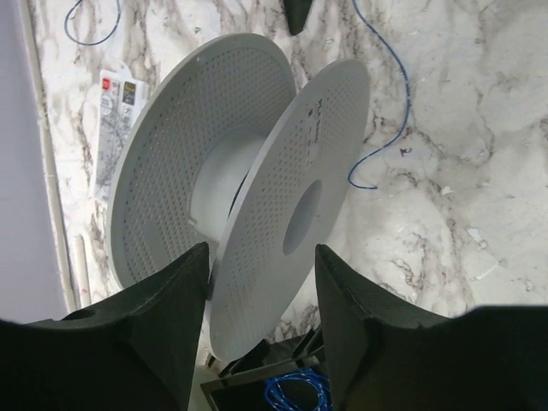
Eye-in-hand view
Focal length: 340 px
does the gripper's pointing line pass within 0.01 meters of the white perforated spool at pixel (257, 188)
No.
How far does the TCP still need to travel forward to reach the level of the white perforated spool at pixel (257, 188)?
Around 0.6 inches forward.
